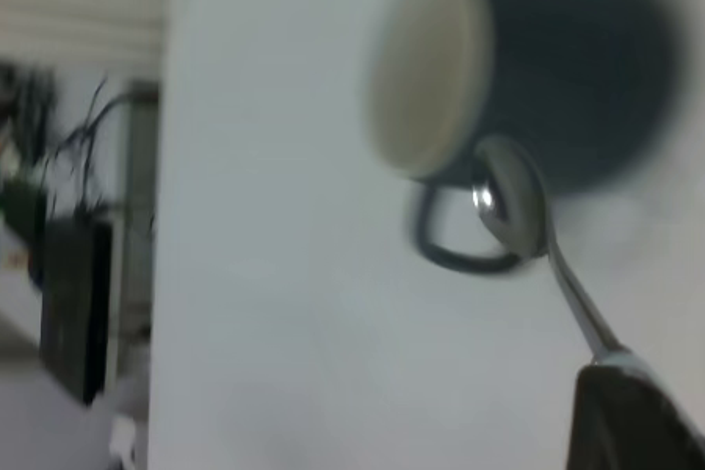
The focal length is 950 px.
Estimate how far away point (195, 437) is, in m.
0.78
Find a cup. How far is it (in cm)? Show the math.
Position in the image: (547, 50)
Endpoints: (367, 112), (666, 112)
Size in pixels = 666 − 367 = 299 px
Actual size ≈ 10.6 cm
Distance from the camera = focal length × actual size / size in pixels = 950 × 10.6 / 299 = 33.7 cm
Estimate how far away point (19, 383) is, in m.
2.88
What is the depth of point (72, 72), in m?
1.64
